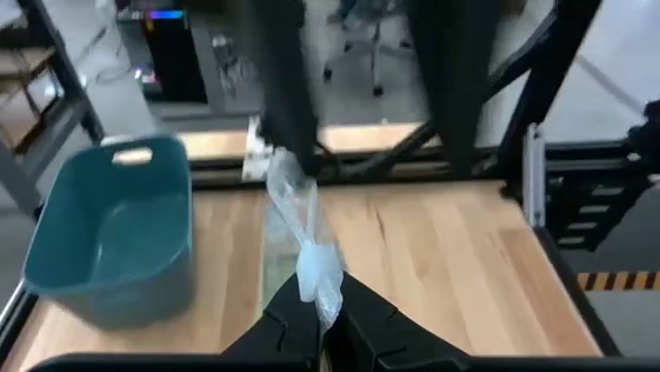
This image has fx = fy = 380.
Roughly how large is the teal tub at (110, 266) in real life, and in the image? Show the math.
Real span ≈ 21.5 cm
Opposite edges: (34, 233), (192, 233)
Span in pixels = 192 − 34 = 158 px
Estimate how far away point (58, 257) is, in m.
0.503
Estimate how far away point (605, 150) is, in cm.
66.1
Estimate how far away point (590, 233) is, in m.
0.712
